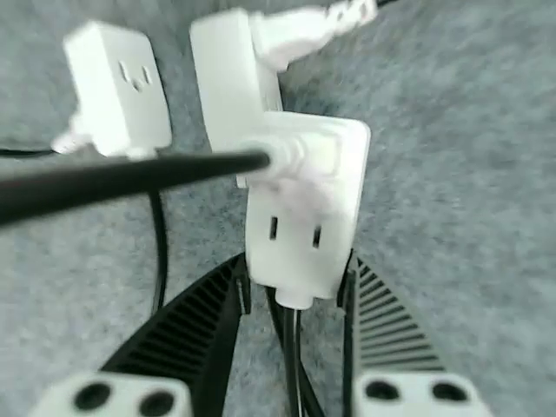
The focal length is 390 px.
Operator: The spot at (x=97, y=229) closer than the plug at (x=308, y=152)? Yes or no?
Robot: no
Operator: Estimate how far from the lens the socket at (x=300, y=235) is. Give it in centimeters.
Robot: It's 11.5 centimeters away.
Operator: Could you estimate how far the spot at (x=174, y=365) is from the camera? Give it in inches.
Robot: It's 3.3 inches away.
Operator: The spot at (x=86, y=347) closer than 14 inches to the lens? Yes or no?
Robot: yes
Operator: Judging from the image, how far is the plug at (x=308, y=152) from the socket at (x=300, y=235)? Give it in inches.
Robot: Approximately 1.0 inches.
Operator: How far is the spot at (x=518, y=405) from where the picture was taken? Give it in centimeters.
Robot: Estimated at 11.8 centimeters.
